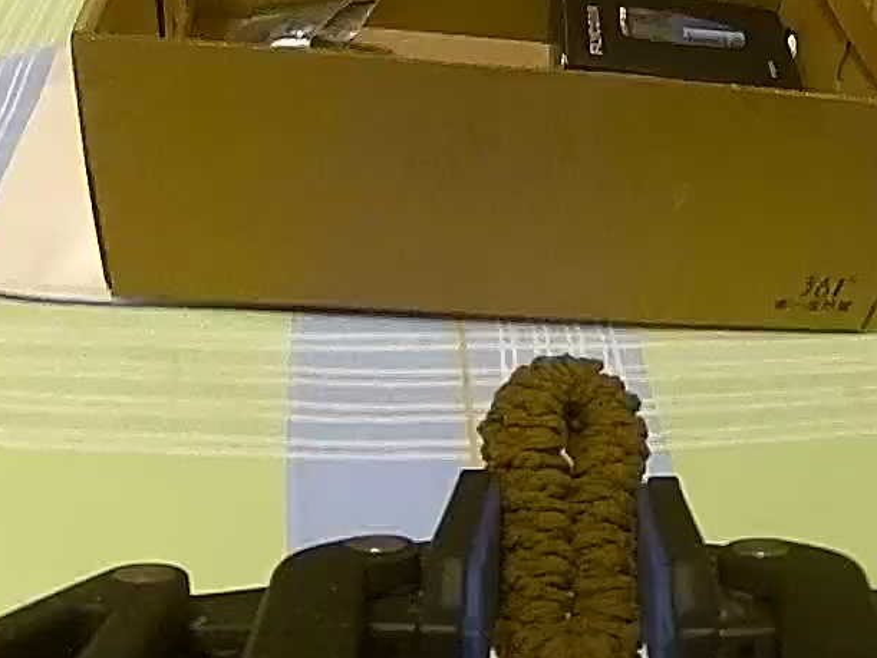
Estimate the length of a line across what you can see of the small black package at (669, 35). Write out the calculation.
Real size ~ 13.1 cm
Opposite edges: (553, 24), (792, 47)
Size in pixels = sqrt((792 - 553)**2 + (47 - 24)**2) = 240 px
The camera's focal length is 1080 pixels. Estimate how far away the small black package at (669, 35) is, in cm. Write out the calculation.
Distance from the camera = focal length * real size / size in pixels = 1080 * 13.1 / 240 = 59.0 cm
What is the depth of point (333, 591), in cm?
9.3
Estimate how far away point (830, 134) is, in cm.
39.6
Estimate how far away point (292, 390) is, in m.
0.405
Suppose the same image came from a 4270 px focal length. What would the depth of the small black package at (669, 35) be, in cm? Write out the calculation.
Distance from the camera = focal length * real size / size in pixels = 4270 * 13.1 / 240 = 233.1 cm
